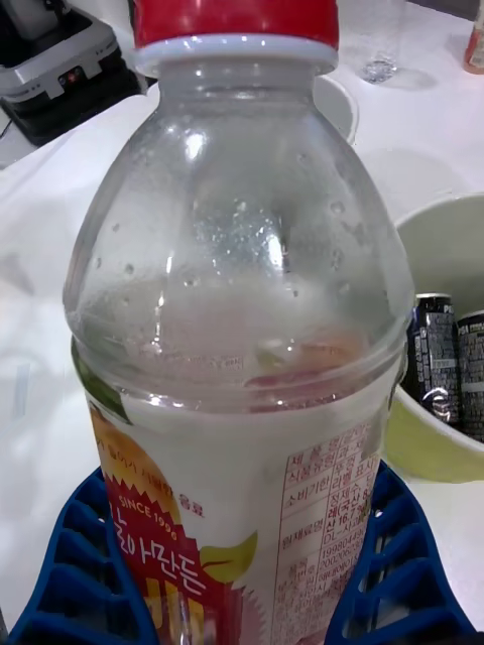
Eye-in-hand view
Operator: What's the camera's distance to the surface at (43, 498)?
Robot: 46cm
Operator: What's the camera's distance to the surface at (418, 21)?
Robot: 83cm
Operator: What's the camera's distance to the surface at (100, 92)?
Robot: 222cm
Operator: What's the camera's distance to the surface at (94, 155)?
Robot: 80cm
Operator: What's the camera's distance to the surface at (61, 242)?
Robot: 68cm
